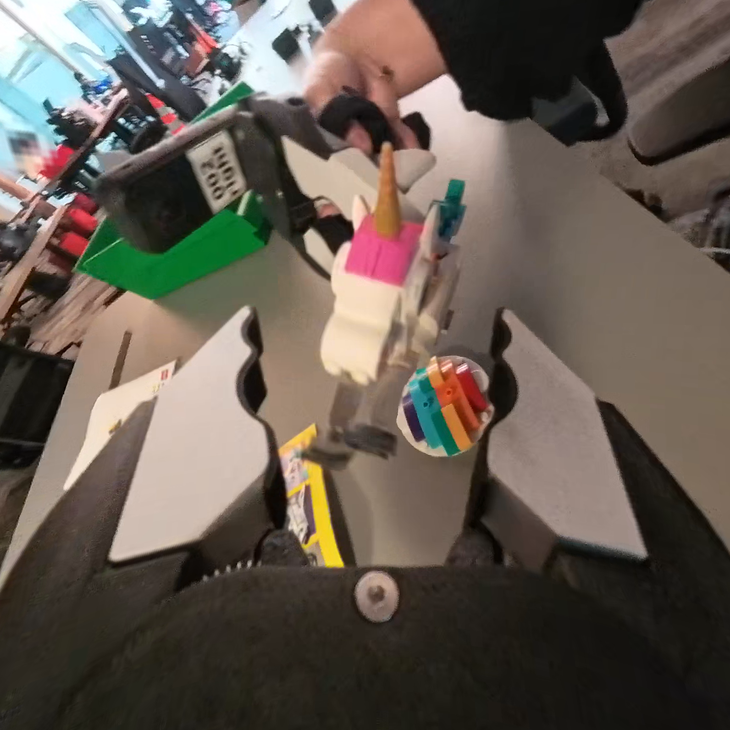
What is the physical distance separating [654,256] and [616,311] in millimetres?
38

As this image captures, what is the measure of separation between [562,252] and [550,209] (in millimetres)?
40

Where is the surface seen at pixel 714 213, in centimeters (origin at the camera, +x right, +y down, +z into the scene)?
(32.2, -14.0, 31.7)

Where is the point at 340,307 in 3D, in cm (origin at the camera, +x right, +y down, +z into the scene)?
(-0.6, -1.6, 10.0)

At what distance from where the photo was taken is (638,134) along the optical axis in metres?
0.372

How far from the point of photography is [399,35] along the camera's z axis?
222 mm

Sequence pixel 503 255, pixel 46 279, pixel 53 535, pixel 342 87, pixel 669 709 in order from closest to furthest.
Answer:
pixel 669 709 → pixel 53 535 → pixel 342 87 → pixel 503 255 → pixel 46 279

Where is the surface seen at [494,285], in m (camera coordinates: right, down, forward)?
(0.089, -0.055, 0.246)

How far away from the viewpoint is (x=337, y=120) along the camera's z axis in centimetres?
17.8

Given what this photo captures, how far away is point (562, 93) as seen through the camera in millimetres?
258

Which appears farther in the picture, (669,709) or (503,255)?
(503,255)

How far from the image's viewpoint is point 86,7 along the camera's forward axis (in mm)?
4014

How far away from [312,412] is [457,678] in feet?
0.835

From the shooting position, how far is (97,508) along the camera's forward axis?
68mm

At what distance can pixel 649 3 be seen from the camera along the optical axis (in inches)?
51.33

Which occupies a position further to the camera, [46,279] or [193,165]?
[46,279]

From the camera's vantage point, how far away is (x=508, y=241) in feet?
0.832

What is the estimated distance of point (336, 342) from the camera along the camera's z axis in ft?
0.324

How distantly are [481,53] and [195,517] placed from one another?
0.303m

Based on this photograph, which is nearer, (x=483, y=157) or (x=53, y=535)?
(x=53, y=535)

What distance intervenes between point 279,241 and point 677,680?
1.532 feet

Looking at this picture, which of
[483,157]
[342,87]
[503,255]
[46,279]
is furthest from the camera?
[46,279]

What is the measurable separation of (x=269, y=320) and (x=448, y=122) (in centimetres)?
27.0
